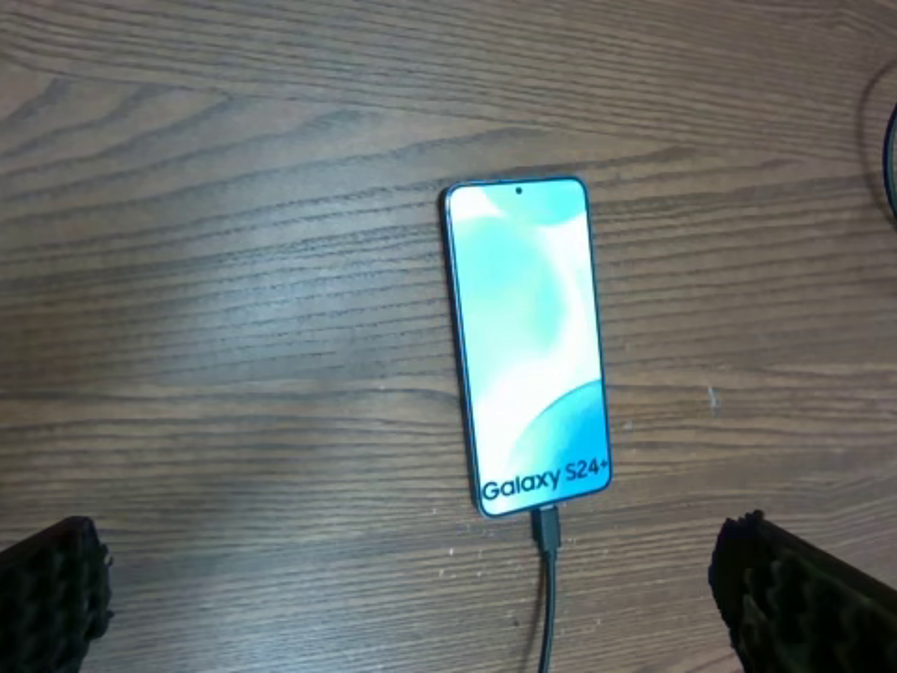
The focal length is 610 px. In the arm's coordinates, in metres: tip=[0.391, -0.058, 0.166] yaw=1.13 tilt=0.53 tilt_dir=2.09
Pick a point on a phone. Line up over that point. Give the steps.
Phone: pixel (518, 225)
Going straight down, the gripper lands at: (264, 405)
Offset right in the picture ≈ 0.114 m
Offset up in the picture ≈ 0.081 m
Picture right, in the arm's axes = (cos(yaw), sin(yaw)) = (cos(1.13), sin(1.13)) = (0.427, 0.904)
Picture up, in the arm's axes = (-sin(yaw), cos(yaw)) = (-0.904, 0.427)
Move = offset right × picture right + offset up × picture up = 0.114 × (0.427, 0.904) + 0.081 × (-0.904, 0.427) = (-0.025, 0.138) m
Goal = tip + move = (0.391, -0.058) + (-0.025, 0.138) = (0.366, 0.080) m
Length of the move = √((-0.025)² + 0.138²) = 0.140 m
Lined up to begin with (within 0.02 m)? 0.140 ≥ 0.02, so no
